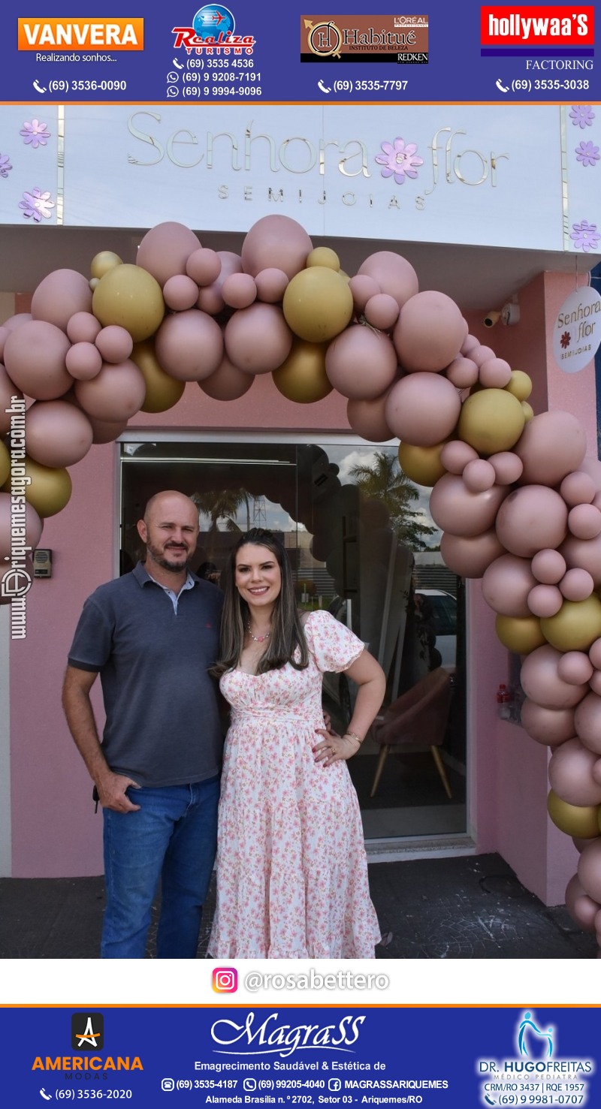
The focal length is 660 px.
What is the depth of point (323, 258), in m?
1.589
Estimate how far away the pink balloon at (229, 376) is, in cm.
168.8
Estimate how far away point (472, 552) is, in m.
1.611
